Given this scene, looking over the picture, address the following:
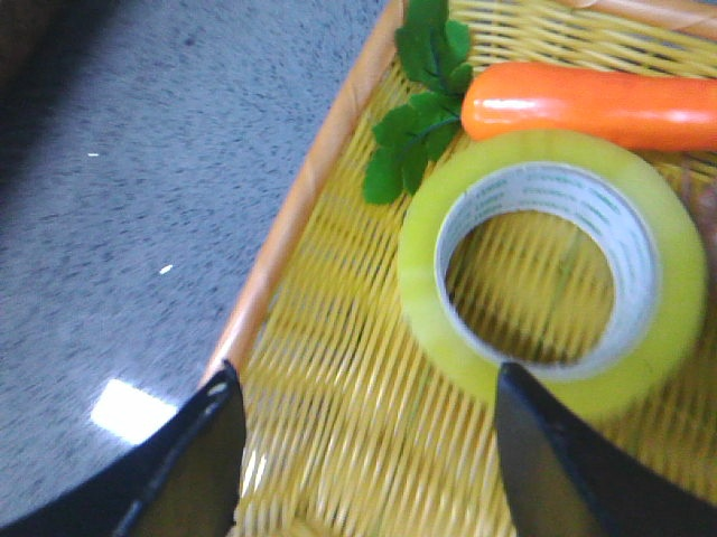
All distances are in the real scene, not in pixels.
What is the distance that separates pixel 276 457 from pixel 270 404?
0.02m

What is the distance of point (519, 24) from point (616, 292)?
12.7 centimetres

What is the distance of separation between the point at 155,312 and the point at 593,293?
21.8 centimetres

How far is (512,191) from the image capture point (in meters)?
0.23

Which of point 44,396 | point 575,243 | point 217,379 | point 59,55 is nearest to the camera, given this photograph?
point 217,379

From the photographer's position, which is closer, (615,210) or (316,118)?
(615,210)

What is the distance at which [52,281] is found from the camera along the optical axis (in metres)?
0.31

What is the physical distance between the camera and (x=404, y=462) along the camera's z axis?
0.24 metres

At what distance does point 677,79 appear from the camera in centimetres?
22.6

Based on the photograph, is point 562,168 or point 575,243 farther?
point 575,243

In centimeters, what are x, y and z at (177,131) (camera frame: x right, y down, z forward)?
(-10.8, -7.3, 32.1)

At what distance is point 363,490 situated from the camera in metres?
0.24

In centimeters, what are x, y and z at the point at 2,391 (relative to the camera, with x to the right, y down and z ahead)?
(-19.1, 7.1, 29.4)

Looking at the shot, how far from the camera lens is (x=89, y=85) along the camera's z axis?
342 millimetres

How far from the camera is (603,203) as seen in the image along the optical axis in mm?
217

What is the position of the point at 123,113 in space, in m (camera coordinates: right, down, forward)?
(-0.143, -0.086, 0.331)

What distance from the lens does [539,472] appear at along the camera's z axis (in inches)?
3.36

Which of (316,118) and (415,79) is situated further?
(316,118)

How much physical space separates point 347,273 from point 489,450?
0.10 meters

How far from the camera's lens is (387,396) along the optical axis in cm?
25.0

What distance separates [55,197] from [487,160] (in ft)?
0.82

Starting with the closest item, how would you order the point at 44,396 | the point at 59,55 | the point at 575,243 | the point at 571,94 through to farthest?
the point at 571,94
the point at 575,243
the point at 44,396
the point at 59,55
